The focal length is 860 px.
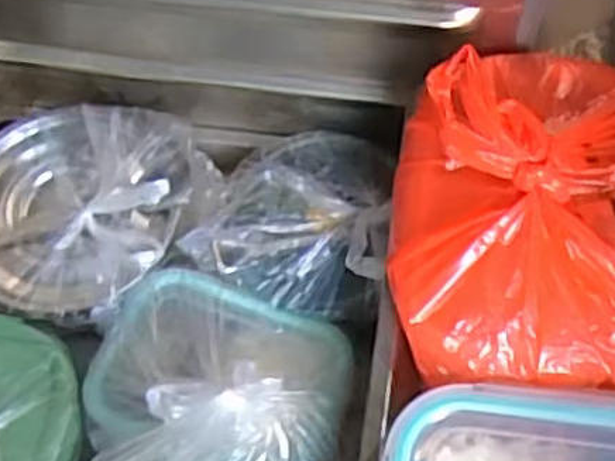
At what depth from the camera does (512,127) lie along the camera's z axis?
17.87 inches

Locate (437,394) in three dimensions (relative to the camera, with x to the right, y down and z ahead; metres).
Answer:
(0.066, 0.083, 0.428)

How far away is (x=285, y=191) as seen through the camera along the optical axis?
0.609 meters

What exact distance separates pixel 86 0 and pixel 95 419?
274mm

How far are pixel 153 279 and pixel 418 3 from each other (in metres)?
0.261

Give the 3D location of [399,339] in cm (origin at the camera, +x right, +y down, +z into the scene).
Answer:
(5.1, 6.0, 47.0)

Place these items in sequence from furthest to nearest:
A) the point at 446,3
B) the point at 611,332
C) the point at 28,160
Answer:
the point at 28,160 → the point at 446,3 → the point at 611,332

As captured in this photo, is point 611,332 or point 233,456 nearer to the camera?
point 611,332

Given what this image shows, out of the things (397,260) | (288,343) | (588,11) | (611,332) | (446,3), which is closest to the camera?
(611,332)

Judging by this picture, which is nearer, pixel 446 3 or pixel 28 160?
pixel 446 3

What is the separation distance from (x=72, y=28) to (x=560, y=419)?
0.419m

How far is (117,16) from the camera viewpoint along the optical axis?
23.08 inches

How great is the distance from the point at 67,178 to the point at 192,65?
0.120 metres

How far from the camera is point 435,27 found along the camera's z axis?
535 mm

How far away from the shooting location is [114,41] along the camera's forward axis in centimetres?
60.9

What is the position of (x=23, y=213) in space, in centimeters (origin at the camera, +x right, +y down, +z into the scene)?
(-19.8, -1.2, 61.9)

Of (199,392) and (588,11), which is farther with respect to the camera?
(588,11)

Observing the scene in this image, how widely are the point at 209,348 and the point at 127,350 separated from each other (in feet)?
0.171

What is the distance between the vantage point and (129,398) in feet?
1.821

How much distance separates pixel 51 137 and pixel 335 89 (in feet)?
0.687

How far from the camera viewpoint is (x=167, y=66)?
620 mm

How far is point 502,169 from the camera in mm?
445

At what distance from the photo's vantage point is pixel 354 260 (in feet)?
1.781
